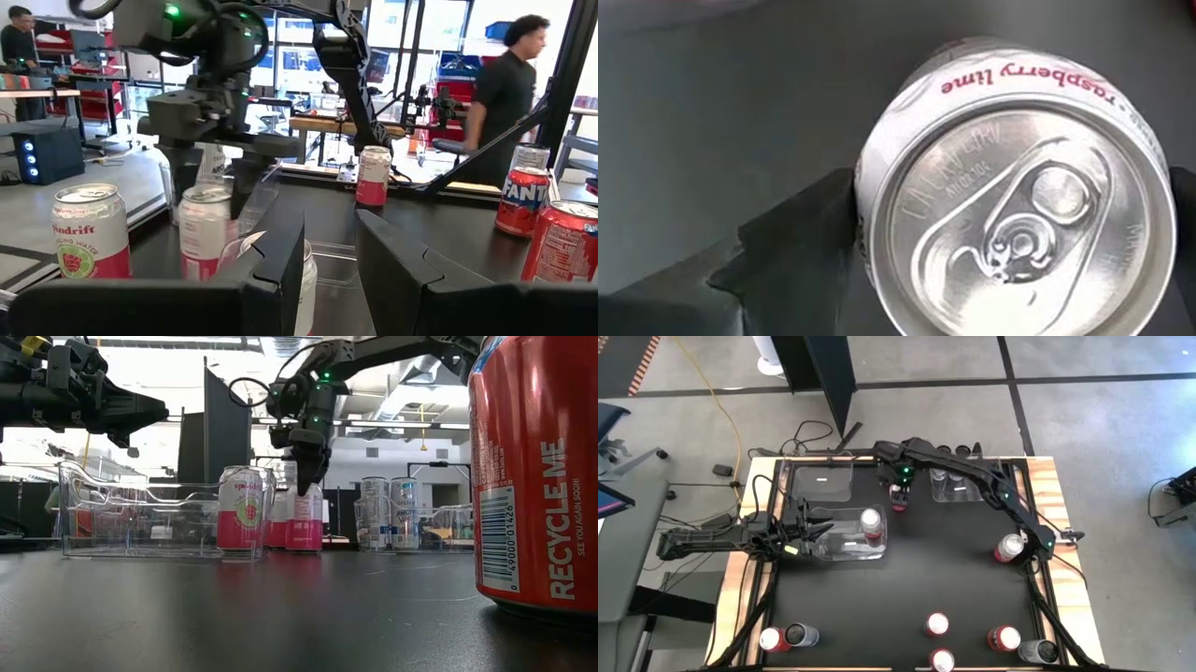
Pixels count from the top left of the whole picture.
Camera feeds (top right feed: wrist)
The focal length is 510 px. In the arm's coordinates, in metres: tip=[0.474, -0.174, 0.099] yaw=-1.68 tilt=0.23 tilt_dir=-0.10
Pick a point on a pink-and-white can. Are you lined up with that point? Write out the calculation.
Pink-and-white can: pixel (1015, 203)
Going straight down, the gripper lands at: (1000, 193)
Gap right in the picture: about 0.001 m
Gap up in the picture: about 0.004 m
Picture right, in the arm's axes = (cos(yaw), sin(yaw)) = (cos(-1.68), sin(-1.68)) = (-0.109, -0.994)
Picture up, in the arm's axes = (-sin(yaw), cos(yaw)) = (0.994, -0.109)
Move = gap right * picture right + gap up * picture up = 0.001 * (-0.109, -0.994) + 0.004 * (0.994, -0.109) = (0.004, -0.001) m
New position = tip + move = (0.474, -0.174) + (0.004, -0.001) = (0.478, -0.175) m
Distance to move = sqrt(0.004^2 + (-0.001)^2) = 0.004 m
Lined up (within 0.02 m)? 0.004 < 0.02, so yes
